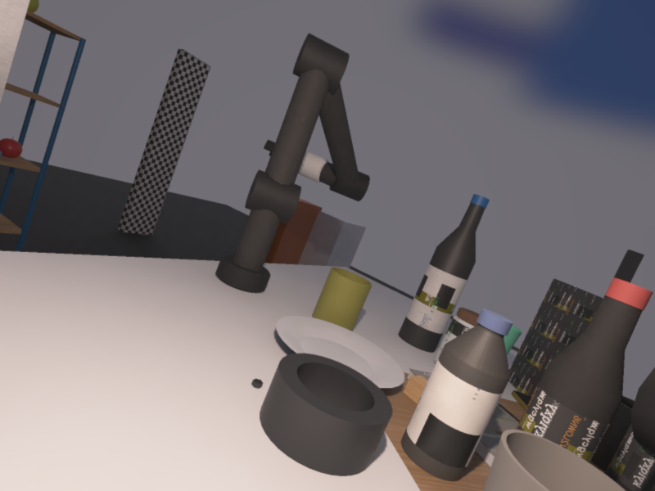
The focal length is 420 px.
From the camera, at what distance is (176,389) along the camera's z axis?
1.200 ft

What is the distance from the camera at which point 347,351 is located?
60.6 cm

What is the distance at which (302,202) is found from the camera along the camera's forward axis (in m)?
2.951

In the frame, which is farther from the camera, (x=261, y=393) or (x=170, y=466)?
(x=261, y=393)

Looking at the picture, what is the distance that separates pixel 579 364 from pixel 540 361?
17.21 inches

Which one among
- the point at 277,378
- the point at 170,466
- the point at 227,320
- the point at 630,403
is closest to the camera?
the point at 170,466

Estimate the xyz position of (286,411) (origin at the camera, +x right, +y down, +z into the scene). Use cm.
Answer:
(-3.3, 13.5, 34.2)

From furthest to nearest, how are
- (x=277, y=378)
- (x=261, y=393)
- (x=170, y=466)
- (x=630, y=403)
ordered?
(x=630, y=403) → (x=261, y=393) → (x=277, y=378) → (x=170, y=466)

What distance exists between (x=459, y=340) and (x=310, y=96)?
47.2 cm

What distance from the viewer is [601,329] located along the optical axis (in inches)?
14.13

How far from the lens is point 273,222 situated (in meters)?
0.705

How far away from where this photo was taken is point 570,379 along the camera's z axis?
356 millimetres

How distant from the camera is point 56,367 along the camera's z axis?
331mm

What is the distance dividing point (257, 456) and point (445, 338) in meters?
0.467

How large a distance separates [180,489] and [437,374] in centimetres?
24.5

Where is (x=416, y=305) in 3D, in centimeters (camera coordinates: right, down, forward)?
(16.6, 11.3, 78.7)

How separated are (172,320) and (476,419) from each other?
34.3cm

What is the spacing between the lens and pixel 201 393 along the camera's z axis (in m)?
0.375

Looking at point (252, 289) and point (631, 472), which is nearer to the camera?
point (631, 472)

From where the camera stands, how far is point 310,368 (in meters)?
0.412

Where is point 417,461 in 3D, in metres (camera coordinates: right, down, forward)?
(0.086, 0.204, 0.398)

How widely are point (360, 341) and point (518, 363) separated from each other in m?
0.355

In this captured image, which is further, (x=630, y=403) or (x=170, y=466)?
(x=630, y=403)
